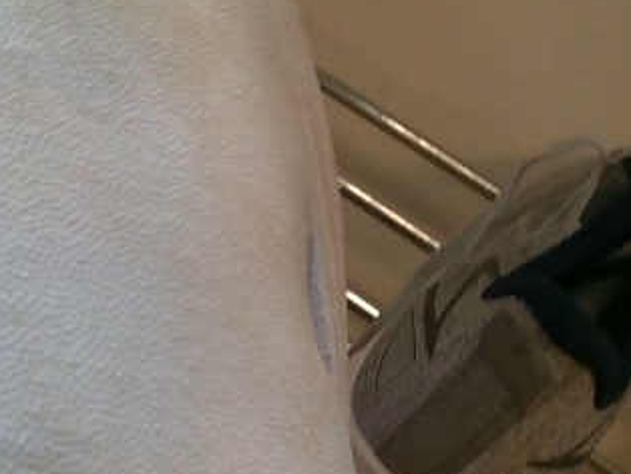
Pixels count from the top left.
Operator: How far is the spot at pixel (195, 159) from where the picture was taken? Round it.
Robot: 0.07 m.
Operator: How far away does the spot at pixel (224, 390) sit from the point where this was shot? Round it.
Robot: 0.07 m.
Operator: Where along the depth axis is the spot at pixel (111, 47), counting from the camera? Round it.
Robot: 0.07 m.
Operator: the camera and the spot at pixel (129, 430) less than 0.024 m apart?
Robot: No.
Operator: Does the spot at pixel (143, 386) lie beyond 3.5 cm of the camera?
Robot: Yes.
